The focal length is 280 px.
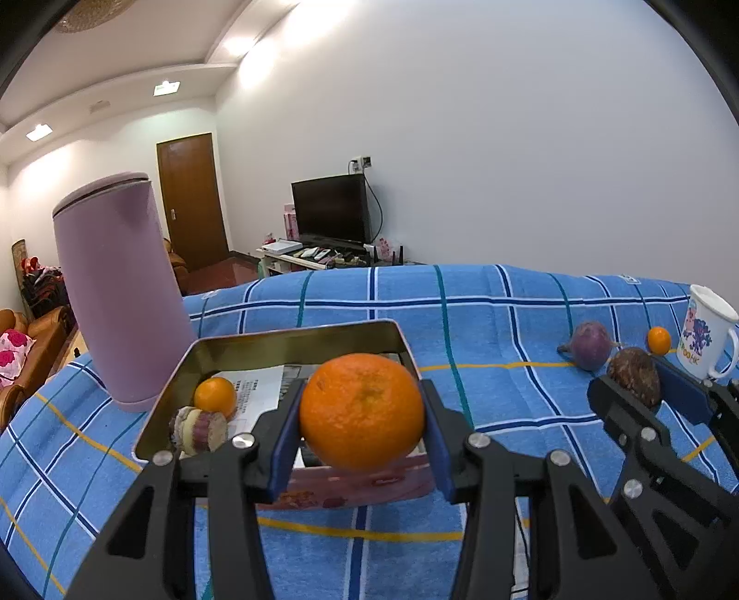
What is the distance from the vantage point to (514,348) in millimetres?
266

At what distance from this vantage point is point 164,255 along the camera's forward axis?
24.2 centimetres

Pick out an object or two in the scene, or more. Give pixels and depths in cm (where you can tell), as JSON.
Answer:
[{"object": "open pink tin", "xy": [295, 334], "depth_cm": 25.8}, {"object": "television stand", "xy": [300, 262], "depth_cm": 184.8}, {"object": "tall lilac canister", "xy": [118, 295]}]

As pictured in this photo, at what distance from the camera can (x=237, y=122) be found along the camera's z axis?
105.39 inches

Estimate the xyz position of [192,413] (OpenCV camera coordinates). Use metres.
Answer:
(-0.125, 0.072, 0.172)

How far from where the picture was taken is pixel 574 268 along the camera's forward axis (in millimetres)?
983

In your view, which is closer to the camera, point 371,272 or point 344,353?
point 344,353

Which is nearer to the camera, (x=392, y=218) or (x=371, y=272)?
(x=371, y=272)

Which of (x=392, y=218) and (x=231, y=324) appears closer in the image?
(x=231, y=324)

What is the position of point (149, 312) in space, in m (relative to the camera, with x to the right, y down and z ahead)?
(-0.204, -0.004, 0.215)

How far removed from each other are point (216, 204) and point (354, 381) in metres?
4.56

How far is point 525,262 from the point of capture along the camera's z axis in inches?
45.82

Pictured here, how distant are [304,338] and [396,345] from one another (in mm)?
87

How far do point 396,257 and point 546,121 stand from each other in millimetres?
1088

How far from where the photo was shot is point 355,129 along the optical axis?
156.7 centimetres

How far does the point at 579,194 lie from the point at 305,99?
81.16 inches

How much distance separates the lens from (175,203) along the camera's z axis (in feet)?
10.50

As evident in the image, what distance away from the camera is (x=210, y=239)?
377.9 cm
